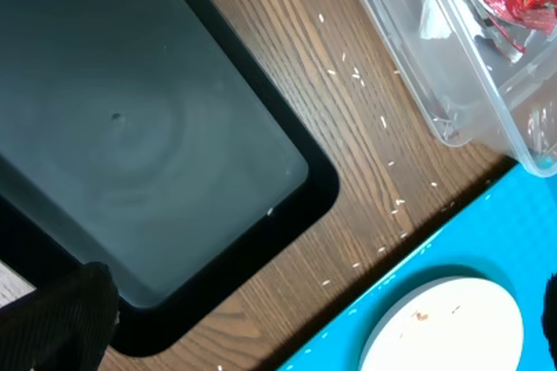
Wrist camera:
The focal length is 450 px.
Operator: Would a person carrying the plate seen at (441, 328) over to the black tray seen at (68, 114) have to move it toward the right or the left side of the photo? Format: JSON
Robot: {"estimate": "left"}
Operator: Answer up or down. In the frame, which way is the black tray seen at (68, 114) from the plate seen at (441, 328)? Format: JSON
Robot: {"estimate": "up"}
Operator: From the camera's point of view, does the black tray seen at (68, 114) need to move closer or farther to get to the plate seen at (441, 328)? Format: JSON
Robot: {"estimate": "farther"}
